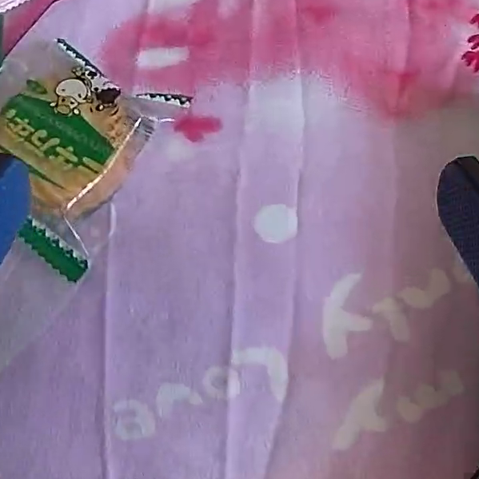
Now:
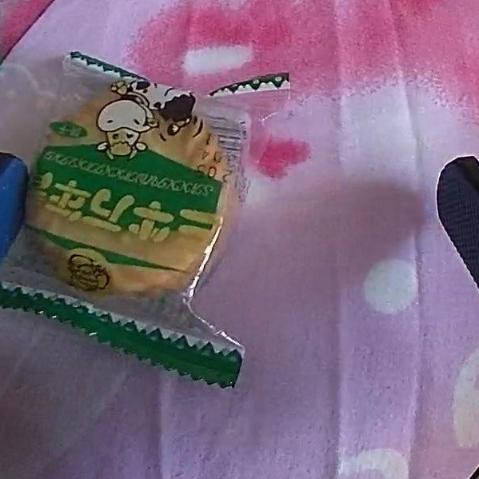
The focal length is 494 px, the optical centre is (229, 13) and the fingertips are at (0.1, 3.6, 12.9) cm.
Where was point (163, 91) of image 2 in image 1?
[103, 81]
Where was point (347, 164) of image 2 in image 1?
[249, 135]
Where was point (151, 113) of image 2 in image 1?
[90, 92]
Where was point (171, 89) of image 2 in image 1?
[109, 81]
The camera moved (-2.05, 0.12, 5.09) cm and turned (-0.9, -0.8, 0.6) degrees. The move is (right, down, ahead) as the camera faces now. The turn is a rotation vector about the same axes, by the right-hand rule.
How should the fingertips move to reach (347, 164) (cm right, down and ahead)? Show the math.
Match in image 1: (249, 135)
Lens distortion: noticeable, but triangulation still works here
With the camera's turn undone = (249, 135) rotated by (0.9, 0.8, -0.6) degrees = (257, 127)
Shift in x = 257 - 347 = -90 px
Pixels from centre = 257 - 229 = 28 px
Depth = (focal length × move right - pixels from centre × move ahead) / shift = (494 × (-2.05) - 28 × 5.09) / (-90) = (-1012.7 - 142.52) / (-90) = -1155.22 / (-90) = 12.8 cm
Right of the camera ≈ 3.2 cm
Down from the camera ≈ 4.1 cm
Offset = (right, down, depth) - fingertips = (3.2, 4.1, 12.8) - (0.1, 3.6, 12.9) = (3.1, 0.5, -0.1) cm
Between the fingers? maybe
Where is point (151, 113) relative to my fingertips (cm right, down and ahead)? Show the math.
Match in image 1: (90, 92)
Lens distortion: too large to triangulate
Depth by eye ≈ 11.0 cm
Right of the camera = (x - centre x) × depth / focal length = (151 - 229) × 11.0 / 494 = -1.7 cm
Down from the camera = (y - centre y) × depth / focal length = (113 - 13) × 11.0 / 494 = 2.2 cm
Offset = (right, down, depth) - fingertips = (-1.7, 2.2, 11.0) - (0.1, 3.6, 12.9) = (-1.8, -1.4, -1.9) cm
Between the fingers? no
